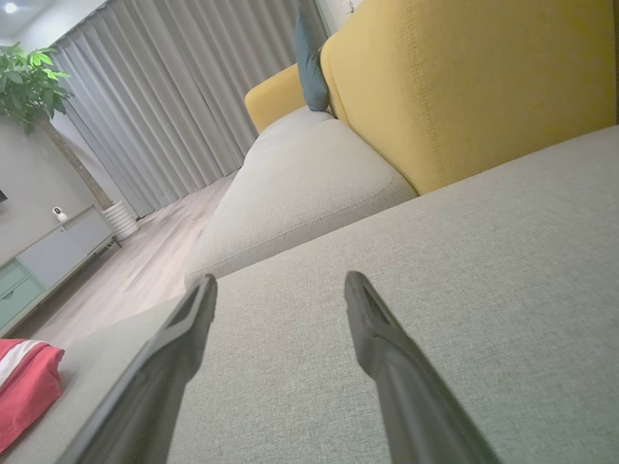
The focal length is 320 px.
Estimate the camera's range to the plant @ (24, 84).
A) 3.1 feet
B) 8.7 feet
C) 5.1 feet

B)

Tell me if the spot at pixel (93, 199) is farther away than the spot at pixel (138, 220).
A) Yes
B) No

B)

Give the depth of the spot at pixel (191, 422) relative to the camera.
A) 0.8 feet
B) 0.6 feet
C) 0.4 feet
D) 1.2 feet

A)

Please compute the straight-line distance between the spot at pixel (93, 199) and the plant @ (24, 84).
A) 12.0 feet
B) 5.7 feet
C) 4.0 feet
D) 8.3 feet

C)

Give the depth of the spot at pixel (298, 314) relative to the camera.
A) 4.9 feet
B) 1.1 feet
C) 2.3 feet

B)

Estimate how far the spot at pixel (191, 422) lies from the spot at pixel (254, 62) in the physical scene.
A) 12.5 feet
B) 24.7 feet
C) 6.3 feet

A)

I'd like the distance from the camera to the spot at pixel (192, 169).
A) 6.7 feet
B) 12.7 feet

B)

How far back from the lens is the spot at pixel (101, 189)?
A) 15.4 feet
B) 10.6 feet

B)

